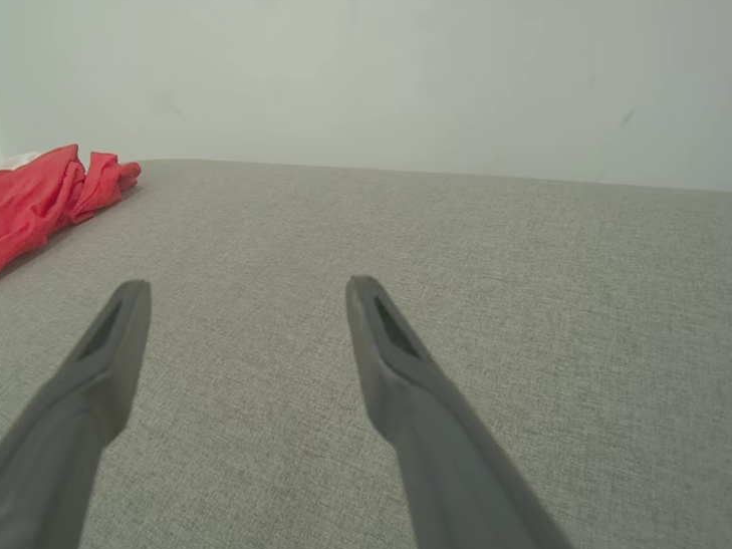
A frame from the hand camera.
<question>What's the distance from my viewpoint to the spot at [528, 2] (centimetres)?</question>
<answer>49.5 centimetres</answer>
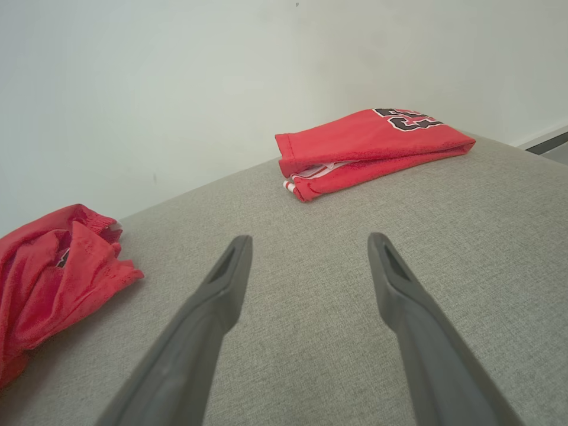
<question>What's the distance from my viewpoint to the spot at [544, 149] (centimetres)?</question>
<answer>73.9 centimetres</answer>
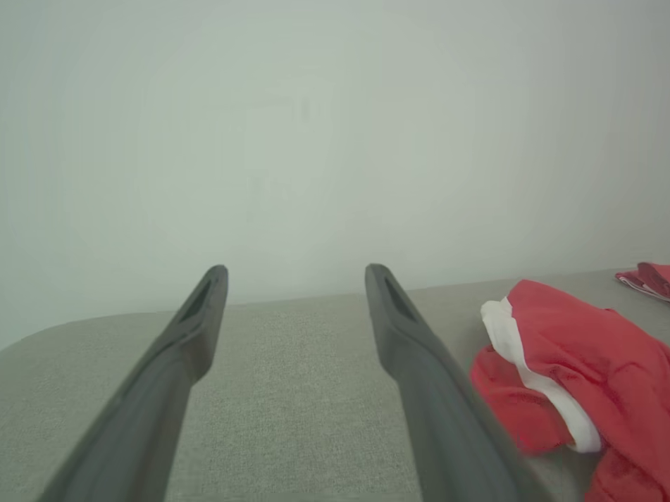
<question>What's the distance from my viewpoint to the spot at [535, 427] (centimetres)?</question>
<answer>25.2 centimetres</answer>
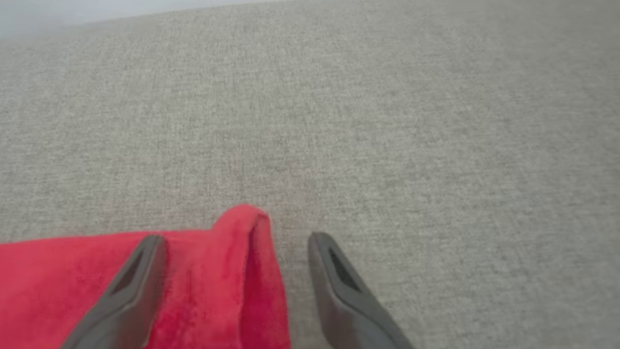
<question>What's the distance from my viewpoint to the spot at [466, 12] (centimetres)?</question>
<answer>21.3 centimetres</answer>
